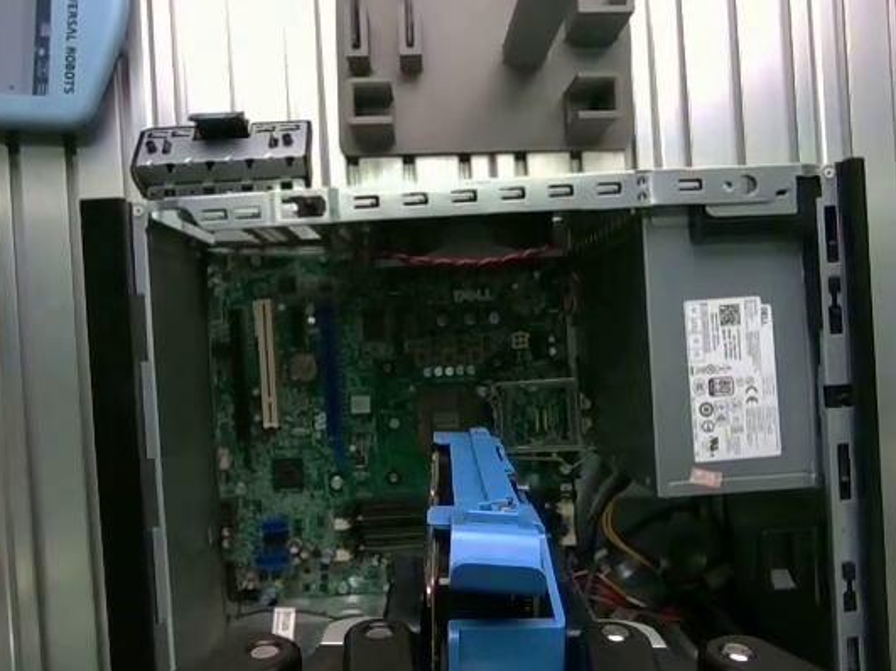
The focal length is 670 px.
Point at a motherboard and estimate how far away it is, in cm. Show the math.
Position in the image: (345, 358)
Edge pixels: (217, 431), (584, 412)
Size in the image = √((584 − 217)² + (431 − 412)²) = 367 px
Real size ≈ 24.7 cm
Distance from the camera = focal length × real size ÷ size in the image = 670 × 24.7 ÷ 367 = 45.1 cm
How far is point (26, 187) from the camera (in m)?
0.465
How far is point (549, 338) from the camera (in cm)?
45.3
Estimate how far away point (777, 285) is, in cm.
31.9
